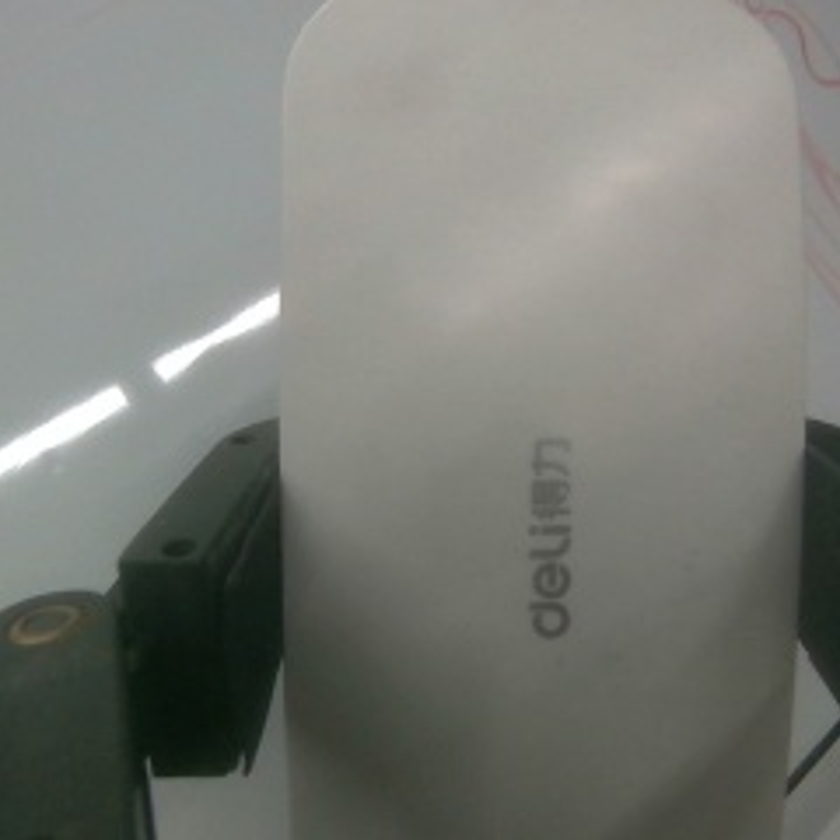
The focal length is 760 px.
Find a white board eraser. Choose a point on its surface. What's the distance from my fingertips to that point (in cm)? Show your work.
Where the fingertips would meet: pixel (527, 470), depth ≈ 11.4 cm
White board eraser: pixel (540, 288), depth ≈ 8.4 cm
Ahead = object depth - fingertip depth = 8.4 - 11.4 = -3.0 cm
Right of the fingertips ≈ -0.1 cm
Down from the fingertips ≈ -2.2 cm
Straight-line distance = √(ahead² + right² + down²) = √((-3.0)² + (-0.1)² + (-2.2)²) = 3.7 cm
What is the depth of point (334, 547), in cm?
8.5
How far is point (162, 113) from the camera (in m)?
0.18
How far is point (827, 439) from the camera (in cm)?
8.9
